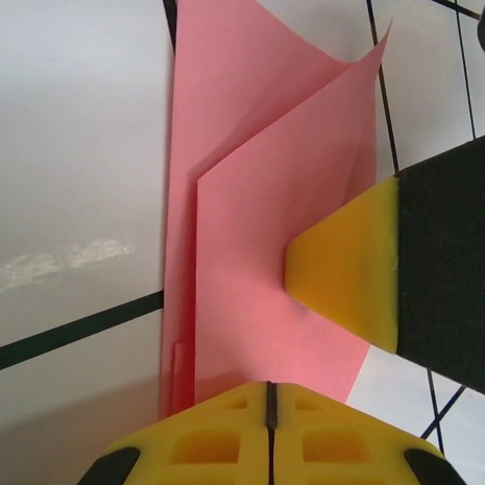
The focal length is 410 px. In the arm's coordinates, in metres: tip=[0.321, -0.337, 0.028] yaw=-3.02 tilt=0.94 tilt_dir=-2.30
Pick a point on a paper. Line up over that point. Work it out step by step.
Paper: at (248, 209)
Where the gripper would land: (223, 390)
Offset right in the image ≈ 0.007 m
Offset up in the image ≈ 0.049 m
Image right, in the arm's axes = (cos(yaw), sin(yaw)) = (cos(-3.02), sin(-3.02)) = (-0.993, -0.121)
Image up, in the arm's axes = (-sin(yaw), cos(yaw)) = (0.121, -0.993)
Move = offset right × image right + offset up × image up = 0.007 × (-0.993, -0.121) + 0.049 × (0.121, -0.993) = (-0.001, -0.050) m
Goal = tip + move = (0.321, -0.337) + (-0.001, -0.050) = (0.320, -0.387) m
Length of the move = √((-0.001)² + (-0.050)²) = 0.050 m
Lined up to begin with (within 0.02 m)? 0.050 ≥ 0.02, so no
